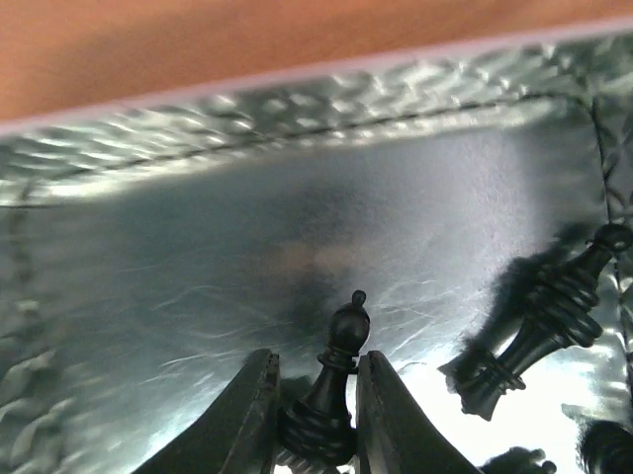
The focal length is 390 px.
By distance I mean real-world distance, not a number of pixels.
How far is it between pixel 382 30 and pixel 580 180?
73mm

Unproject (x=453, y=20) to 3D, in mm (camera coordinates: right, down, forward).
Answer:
(41, -64, 113)

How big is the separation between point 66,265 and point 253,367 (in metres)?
0.076

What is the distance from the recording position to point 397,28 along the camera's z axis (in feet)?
0.373

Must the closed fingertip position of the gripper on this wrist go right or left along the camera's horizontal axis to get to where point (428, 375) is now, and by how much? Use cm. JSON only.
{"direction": "right", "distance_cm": 3.2}

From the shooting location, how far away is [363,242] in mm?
114

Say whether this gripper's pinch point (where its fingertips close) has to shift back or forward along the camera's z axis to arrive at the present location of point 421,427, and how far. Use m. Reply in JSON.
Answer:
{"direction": "back", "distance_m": 0.037}

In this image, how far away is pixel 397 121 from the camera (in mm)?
110

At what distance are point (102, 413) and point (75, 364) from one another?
17 millimetres

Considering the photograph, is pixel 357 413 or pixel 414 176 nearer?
pixel 357 413

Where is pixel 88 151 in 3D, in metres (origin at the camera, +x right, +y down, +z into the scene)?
(-0.055, -0.020, 0.093)

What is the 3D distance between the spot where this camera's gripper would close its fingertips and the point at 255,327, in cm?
2.9

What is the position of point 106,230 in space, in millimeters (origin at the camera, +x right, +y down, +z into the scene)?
(-63, -1, 116)

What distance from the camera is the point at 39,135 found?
0.246 feet

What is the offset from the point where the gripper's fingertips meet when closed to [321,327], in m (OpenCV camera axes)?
(0.000, -0.005, 0.020)

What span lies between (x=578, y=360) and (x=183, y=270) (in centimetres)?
12.0

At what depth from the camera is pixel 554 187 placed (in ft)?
0.366

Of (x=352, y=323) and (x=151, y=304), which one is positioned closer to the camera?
(x=352, y=323)

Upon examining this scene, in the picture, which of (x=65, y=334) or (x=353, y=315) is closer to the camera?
(x=353, y=315)

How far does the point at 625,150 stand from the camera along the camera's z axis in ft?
0.333

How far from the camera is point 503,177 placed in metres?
0.112

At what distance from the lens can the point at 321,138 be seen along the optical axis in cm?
11.2

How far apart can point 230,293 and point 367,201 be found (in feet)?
0.160

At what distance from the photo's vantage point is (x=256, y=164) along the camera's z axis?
11.4 cm

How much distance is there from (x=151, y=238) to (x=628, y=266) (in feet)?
0.449
